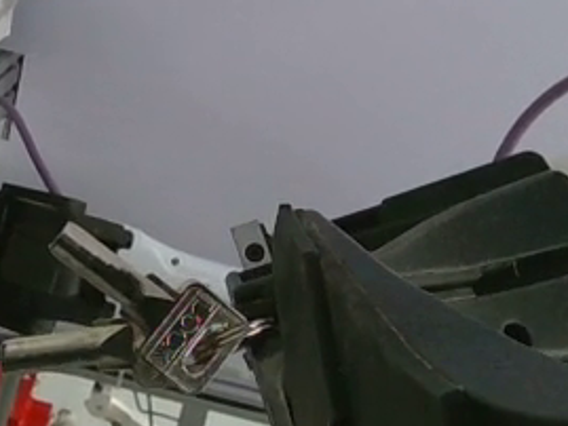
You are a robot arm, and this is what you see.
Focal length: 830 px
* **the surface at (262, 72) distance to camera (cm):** 79.8
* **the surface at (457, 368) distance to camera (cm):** 8.0
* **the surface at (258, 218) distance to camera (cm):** 86.0
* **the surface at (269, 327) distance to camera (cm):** 16.1
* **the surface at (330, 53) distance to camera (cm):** 79.6
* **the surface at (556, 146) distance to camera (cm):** 84.3
